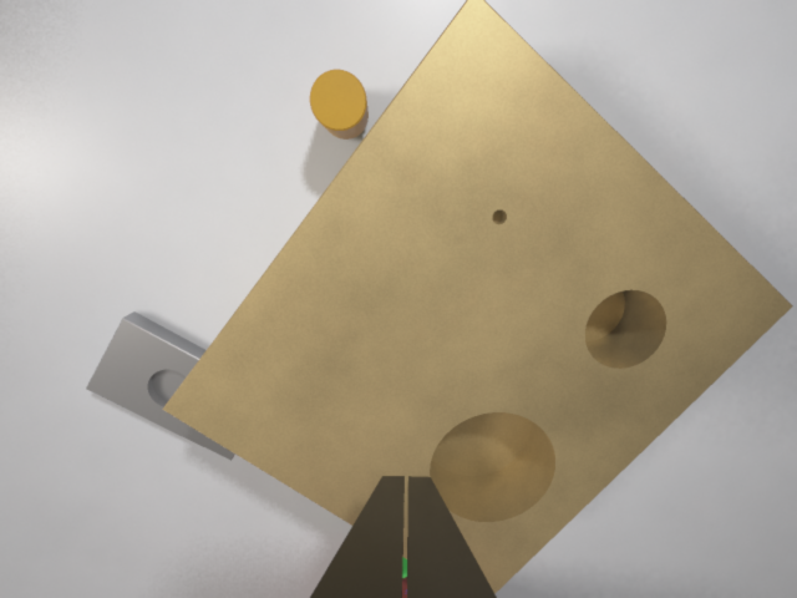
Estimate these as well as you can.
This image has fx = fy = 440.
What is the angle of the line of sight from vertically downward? 16 deg
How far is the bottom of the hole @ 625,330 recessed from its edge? 3 centimetres
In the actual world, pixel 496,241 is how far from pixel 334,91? 8 centimetres
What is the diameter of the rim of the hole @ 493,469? 5 centimetres
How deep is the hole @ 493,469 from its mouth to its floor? 3 centimetres
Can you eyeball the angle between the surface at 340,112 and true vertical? 90 deg
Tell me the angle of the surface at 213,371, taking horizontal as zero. 0 deg
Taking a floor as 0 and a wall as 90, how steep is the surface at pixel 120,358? 0 deg
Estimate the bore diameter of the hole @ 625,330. 3 centimetres
